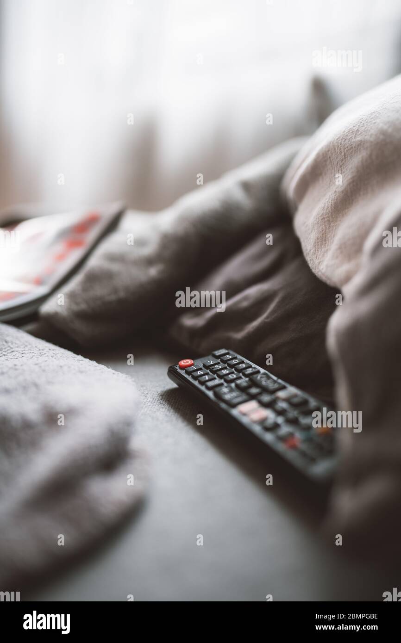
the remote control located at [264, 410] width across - 4.3 centimetres.
